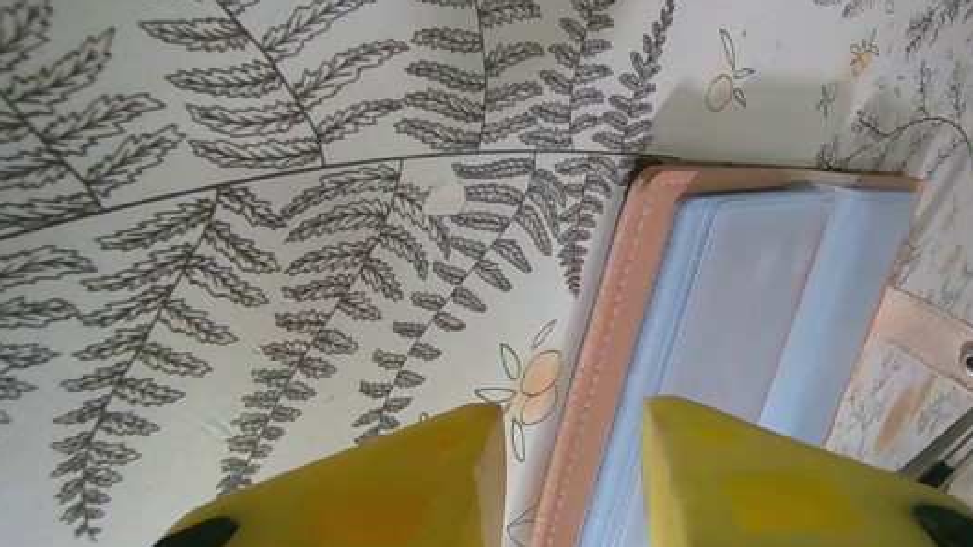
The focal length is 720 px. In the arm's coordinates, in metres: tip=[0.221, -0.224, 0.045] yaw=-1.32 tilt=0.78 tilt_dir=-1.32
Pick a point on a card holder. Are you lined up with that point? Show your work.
Card holder: pixel (745, 280)
Spot straight below the gripper: (432, 329)
Offset right in the picture ≈ 0.074 m
Offset up in the picture ≈ -0.021 m, after correcting for the viewing angle (in raw pixels, the point is above the landing spot)
Picture right, in the arm's axes = (cos(yaw), sin(yaw)) = (cos(-1.32), sin(-1.32)) = (0.248, -0.969)
Picture up, in the arm's axes = (-sin(yaw), cos(yaw)) = (0.969, 0.248)
Move = offset right · picture right + offset up · picture up = 0.074 · (0.248, -0.969) + (-0.021) · (0.969, 0.248) = (-0.002, -0.077) m
Target = tip + move = (0.221, -0.224) + (-0.002, -0.077) = (0.219, -0.301) m
Length of the move = √((-0.002)² + (-0.077)²) = 0.077 m
Lined up (within 0.02 m)? 0.077 ≥ 0.02, so no
